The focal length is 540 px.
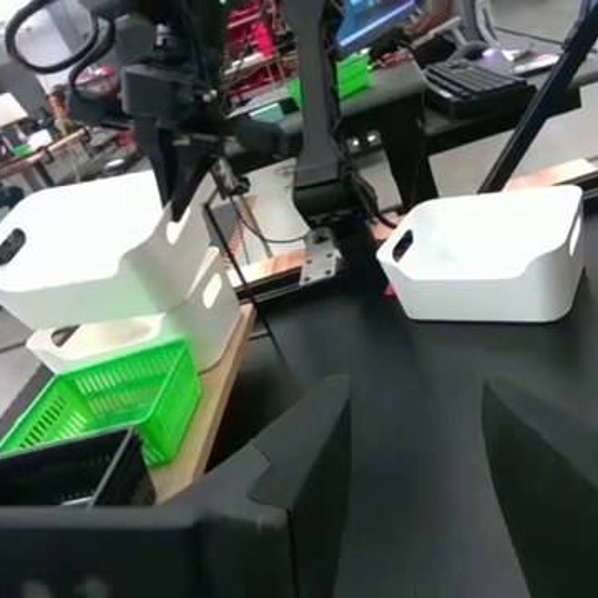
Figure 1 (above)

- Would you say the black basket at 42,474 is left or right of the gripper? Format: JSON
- {"estimate": "left"}
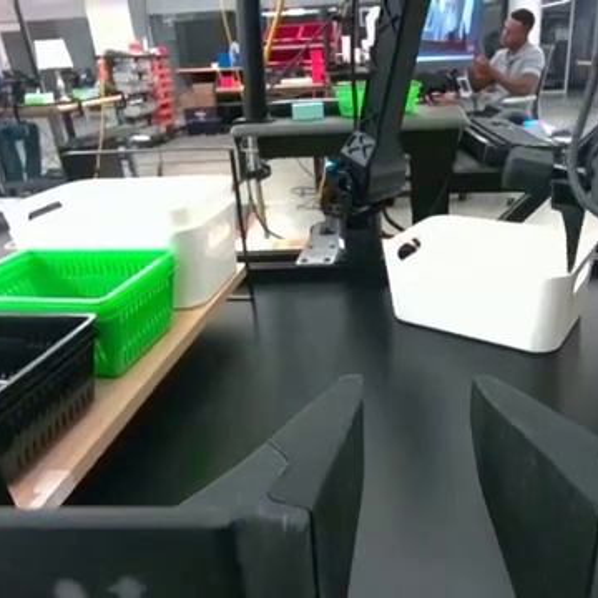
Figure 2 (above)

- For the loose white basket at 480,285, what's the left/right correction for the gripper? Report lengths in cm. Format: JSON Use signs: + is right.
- {"right_cm": 9.0}
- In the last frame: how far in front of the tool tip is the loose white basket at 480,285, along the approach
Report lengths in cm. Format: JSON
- {"estimate_cm": 37.8}
